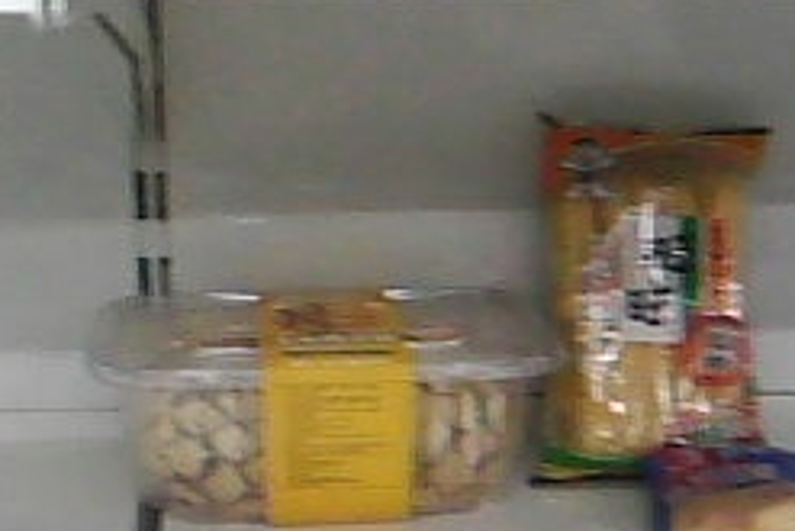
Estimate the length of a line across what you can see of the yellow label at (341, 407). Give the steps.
Physical size ≈ 7.1 cm
Opposite edges: (264, 410), (412, 405)
Apparent size = √((412 − 264)² + (410 − 405)²) = 148 px
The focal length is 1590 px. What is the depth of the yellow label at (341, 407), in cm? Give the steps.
Depth = focal length × physical size ÷ apparent size = 1590 × 7.1 ÷ 148 = 76.3 cm
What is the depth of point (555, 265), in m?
0.891
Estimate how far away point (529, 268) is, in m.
0.929
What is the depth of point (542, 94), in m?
0.908
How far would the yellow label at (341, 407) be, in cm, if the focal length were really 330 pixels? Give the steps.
Depth = focal length × physical size ÷ apparent size = 330 × 7.1 ÷ 148 = 15.8 cm
